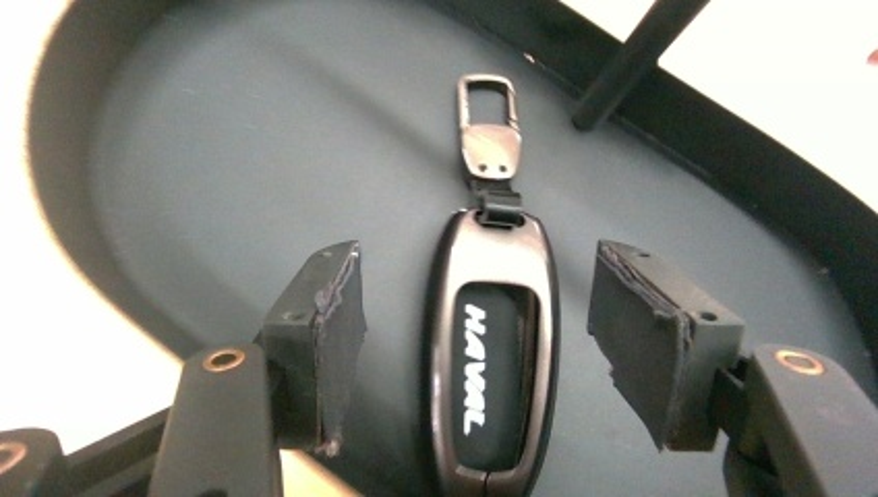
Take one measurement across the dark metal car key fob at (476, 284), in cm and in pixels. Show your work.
Physical size ≈ 3.6 cm
Endpoints: (433, 284), (555, 284)
Apparent size = 555 - 433 = 122 px
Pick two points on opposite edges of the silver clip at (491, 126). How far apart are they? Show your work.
Physical size ≈ 2.1 cm
Endpoints: (460, 129), (516, 125)
Apparent size = √((516 - 460)² + (129 - 125)²) = 56 px
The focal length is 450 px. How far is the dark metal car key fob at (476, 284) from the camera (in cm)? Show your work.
Depth = focal length · physical size / apparent size = 450 · 3.6 / 122 = 13.3 cm
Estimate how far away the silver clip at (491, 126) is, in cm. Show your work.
Depth = focal length · physical size / apparent size = 450 · 2.1 / 56 = 16.9 cm
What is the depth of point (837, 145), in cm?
18.1
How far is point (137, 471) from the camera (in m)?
0.06
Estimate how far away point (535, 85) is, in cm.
17.2
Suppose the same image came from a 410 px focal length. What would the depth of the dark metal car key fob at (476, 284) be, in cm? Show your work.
Depth = focal length · physical size / apparent size = 410 · 3.6 / 122 = 12.1 cm
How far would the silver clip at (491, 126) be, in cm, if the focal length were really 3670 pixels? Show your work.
Depth = focal length · physical size / apparent size = 3670 · 2.1 / 56 = 137.6 cm
